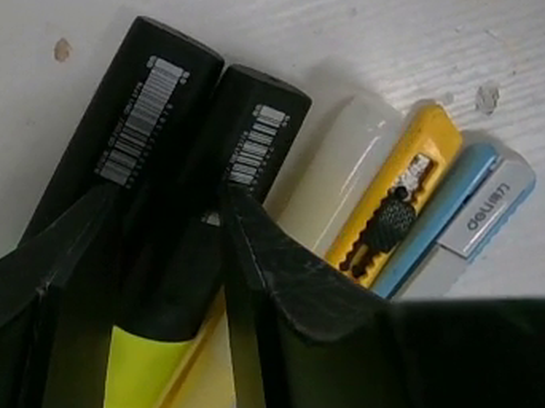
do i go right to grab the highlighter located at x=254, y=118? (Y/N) Y.
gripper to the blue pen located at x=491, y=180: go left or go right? Right.
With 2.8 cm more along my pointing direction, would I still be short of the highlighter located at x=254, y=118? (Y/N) N.
